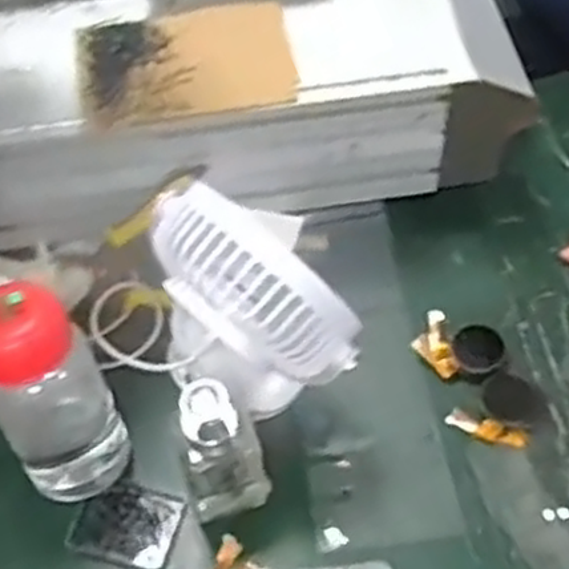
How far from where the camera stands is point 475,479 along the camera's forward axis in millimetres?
668

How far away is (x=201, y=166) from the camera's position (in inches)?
29.27

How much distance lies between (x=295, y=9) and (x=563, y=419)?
387 millimetres

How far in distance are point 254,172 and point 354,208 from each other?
99mm

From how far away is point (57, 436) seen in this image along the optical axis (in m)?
0.634

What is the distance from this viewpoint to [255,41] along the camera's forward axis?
0.746 metres

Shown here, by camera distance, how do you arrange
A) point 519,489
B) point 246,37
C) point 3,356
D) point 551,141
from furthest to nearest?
point 551,141, point 246,37, point 519,489, point 3,356

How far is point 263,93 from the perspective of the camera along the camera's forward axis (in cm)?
71.4

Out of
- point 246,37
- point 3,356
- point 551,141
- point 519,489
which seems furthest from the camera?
point 551,141

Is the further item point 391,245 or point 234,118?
point 391,245

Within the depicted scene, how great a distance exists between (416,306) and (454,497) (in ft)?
0.546

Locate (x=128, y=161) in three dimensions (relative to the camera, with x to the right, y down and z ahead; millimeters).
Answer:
(-125, -98, 739)

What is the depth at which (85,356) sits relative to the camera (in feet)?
2.063

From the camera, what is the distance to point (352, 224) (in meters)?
0.794

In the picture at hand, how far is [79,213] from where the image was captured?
77.6 centimetres

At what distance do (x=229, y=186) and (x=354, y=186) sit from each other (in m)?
0.106

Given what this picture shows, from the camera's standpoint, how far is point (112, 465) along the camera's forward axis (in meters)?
0.677

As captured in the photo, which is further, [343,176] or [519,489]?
[343,176]

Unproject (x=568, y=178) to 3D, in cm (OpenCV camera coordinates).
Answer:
(25.1, -9.3, 83.7)

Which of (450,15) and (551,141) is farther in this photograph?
(551,141)

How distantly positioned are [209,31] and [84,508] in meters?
0.386

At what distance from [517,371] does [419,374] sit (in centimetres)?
7.5

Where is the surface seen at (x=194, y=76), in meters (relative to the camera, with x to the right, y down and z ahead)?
(-0.070, -0.161, 0.719)
